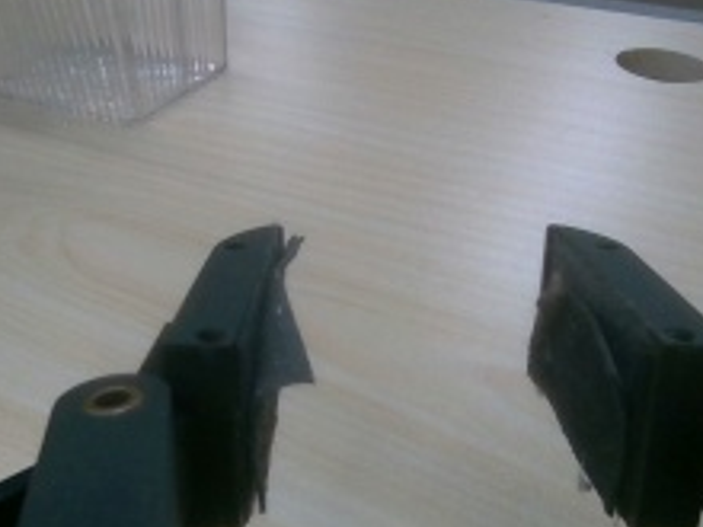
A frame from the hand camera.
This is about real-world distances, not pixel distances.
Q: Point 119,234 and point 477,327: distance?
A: approx. 5.1 inches
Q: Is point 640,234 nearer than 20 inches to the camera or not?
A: yep
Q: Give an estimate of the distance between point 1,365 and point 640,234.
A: approx. 8.4 inches
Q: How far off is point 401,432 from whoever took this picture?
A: approx. 7.1 inches
